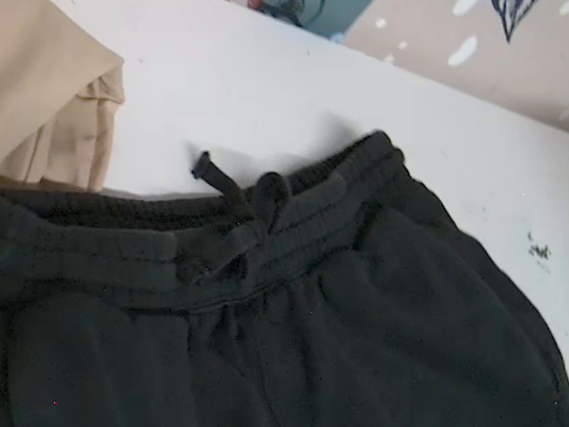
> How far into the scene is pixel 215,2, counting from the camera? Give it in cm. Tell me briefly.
Maybe 48.5cm.
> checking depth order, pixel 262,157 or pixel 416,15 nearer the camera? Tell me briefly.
Closer: pixel 262,157
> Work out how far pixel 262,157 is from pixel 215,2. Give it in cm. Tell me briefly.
Around 12.8cm.
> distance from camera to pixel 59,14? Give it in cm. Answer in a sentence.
It's roughly 34.7cm from the lens.
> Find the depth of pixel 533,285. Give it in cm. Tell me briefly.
Looks like 58.8cm.
